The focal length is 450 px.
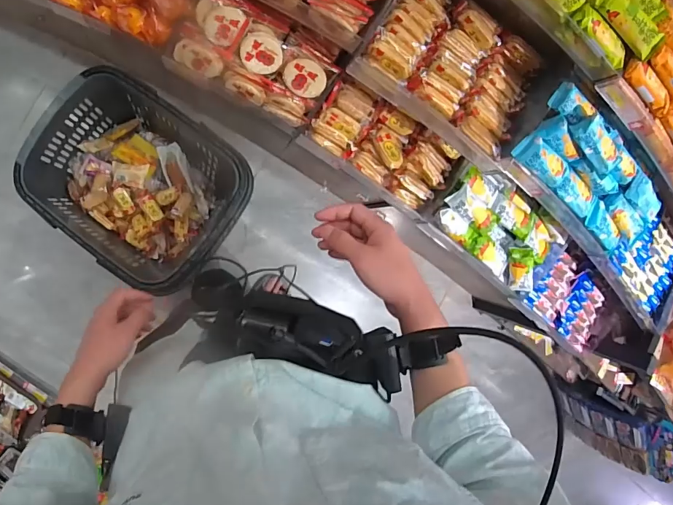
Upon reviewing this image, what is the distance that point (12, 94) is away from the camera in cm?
115.3

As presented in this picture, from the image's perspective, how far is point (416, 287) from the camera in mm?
460

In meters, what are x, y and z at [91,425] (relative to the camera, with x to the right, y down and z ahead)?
(-0.269, 0.198, 0.424)

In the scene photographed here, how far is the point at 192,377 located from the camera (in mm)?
419

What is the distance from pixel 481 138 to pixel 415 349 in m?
0.416

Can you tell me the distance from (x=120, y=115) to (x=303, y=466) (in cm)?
114.2

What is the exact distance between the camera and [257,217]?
142.9 centimetres

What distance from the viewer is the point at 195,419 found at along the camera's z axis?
1.194 ft

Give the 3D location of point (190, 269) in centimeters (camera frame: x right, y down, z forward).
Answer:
(-32.0, 3.7, 94.8)

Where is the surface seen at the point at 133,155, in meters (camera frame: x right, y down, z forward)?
(-0.530, -0.270, 1.093)

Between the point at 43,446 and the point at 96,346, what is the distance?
13.9cm

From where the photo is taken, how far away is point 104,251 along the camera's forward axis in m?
0.934

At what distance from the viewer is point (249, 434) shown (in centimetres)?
32.0

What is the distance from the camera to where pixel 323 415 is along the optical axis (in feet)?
1.285

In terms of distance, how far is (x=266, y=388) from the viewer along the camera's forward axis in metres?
0.385
